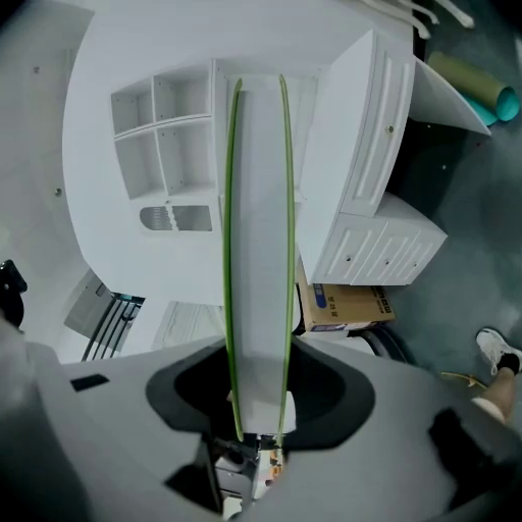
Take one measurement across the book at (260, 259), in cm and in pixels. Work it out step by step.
Physical size ≈ 4.1 cm
Edges: (223, 259), (294, 259)
Apparent size = 294 − 223 = 71 px
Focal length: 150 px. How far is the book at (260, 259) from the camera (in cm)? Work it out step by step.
Distance from the camera = focal length × physical size ÷ apparent size = 150 × 4.1 ÷ 71 = 8.7 cm
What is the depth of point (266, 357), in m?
0.089
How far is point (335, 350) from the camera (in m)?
0.074
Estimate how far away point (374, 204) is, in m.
0.461
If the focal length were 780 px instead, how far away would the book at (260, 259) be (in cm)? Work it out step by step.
Distance from the camera = focal length × physical size ÷ apparent size = 780 × 4.1 ÷ 71 = 45.0 cm
